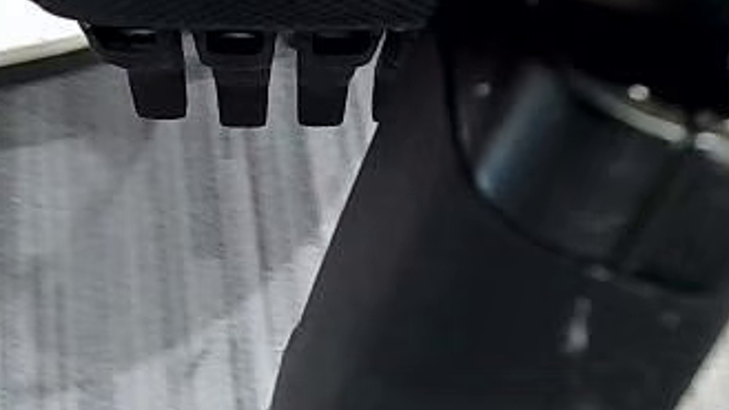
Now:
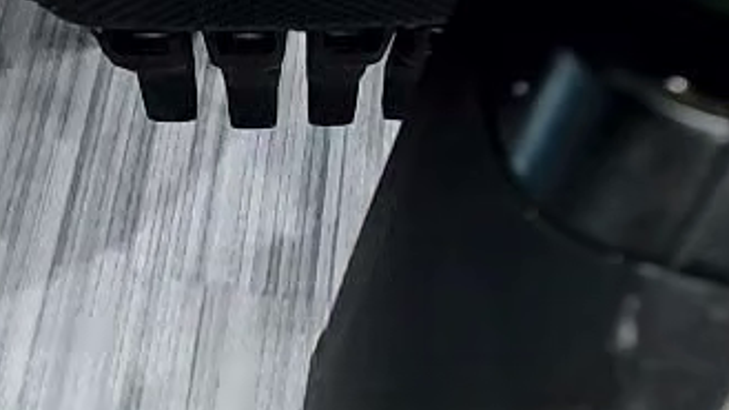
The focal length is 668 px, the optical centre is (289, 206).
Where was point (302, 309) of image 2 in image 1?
hidden
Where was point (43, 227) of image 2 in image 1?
[243, 239]
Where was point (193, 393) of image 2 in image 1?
hidden
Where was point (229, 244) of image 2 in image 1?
hidden
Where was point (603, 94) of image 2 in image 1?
on the gripper
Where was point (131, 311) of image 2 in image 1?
hidden
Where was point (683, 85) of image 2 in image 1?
on the gripper
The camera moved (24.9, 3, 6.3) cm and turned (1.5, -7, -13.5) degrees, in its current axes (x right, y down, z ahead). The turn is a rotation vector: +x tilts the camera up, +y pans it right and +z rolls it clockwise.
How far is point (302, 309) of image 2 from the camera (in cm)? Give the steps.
Same point in image 1: hidden, so can't triangulate
Estimated depth ≈ 63.4 cm
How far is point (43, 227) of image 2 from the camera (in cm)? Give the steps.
Same point in image 1: (243, 239)
Lens distortion: small
Corrected for the turn = (243, 239) rotated by (-1.5, 7, 13.5) degrees = (315, 254)
Parallax in x = 315 - 43 = 272 px
Pixels from centre = 315 - 289 = 26 px
Depth = (focal length · move right - pixels from centre · move ahead) / parallax = (668 · 24.9 - 26 · 6.3) / 272 = (16633.2 - 163.8) / 272 = 16469.4 / 272 = 60.5 cm
